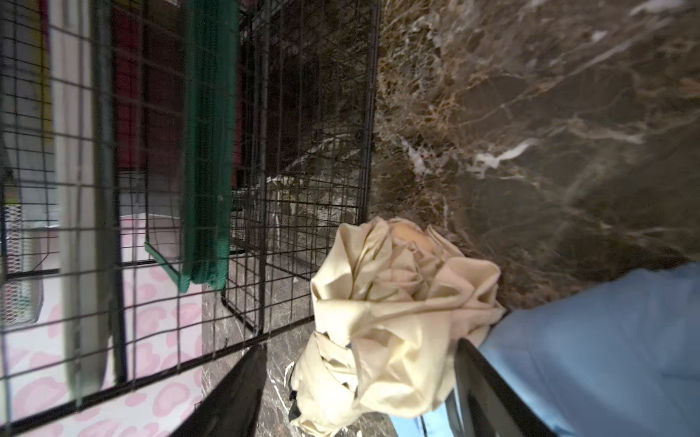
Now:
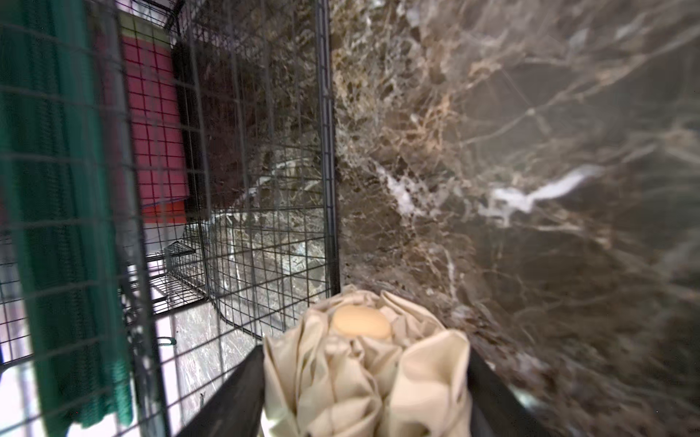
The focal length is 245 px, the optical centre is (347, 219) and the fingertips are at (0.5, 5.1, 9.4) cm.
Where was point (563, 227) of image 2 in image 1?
[514, 176]
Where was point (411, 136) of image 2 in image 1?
[428, 119]
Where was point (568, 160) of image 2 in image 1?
[520, 135]
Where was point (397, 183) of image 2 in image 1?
[415, 151]
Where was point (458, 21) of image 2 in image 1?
[465, 46]
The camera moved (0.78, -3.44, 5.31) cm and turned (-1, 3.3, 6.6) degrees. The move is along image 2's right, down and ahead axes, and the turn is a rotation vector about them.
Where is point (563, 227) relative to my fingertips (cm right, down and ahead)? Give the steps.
In image 1: (514, 176)
Lens distortion: small
With the camera's turn undone = (514, 176) rotated by (1, -3.3, -6.6) degrees = (489, 156)
Parallax in x = 489 - 563 = -74 px
Pixels from centre = 489 - 347 = 142 px
Depth = (focal length · move right - pixels from centre · move ahead) / parallax = (245 · 0.78 - 142 · 5.31) / (-74) = (191.1 - 754.02) / (-74) = -562.92 / (-74) = 7.6 cm
Right of the camera = (x - centre x) · depth / focal length = (563 - 347) · 7.6 / 245 = 6.7 cm
Down from the camera = (y - centre y) · depth / focal length = (227 - 219) · 7.6 / 245 = 0.2 cm
From the fingertips = (right, down, depth) - fingertips = (6.7, 0.2, 7.6) - (0.5, 5.1, 9.4) = (6.2, -4.9, -1.8) cm
Between the fingers? no
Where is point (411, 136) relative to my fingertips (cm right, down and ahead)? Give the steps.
In image 1: (428, 119)
Lens distortion: small, but non-square pixels can throw off triangulation
Depth ≈ 10.7 cm
Right of the camera ≈ 2.8 cm
Down from the camera ≈ -3.4 cm
From the fingertips = (right, down, depth) - fingertips = (2.8, -3.4, 10.7) - (0.5, 5.1, 9.4) = (2.3, -8.5, 1.3) cm
Between the fingers? no
